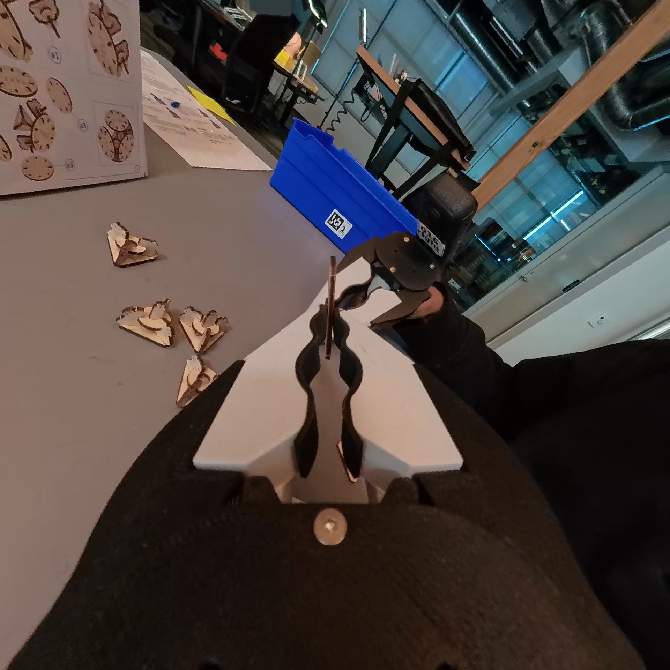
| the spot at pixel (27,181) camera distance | 7 in. |
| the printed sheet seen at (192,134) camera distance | 16 in. |
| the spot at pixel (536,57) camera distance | 148 in. |
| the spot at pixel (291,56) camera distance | 125 in. |
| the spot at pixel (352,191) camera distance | 17 in. |
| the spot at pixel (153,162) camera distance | 12 in. |
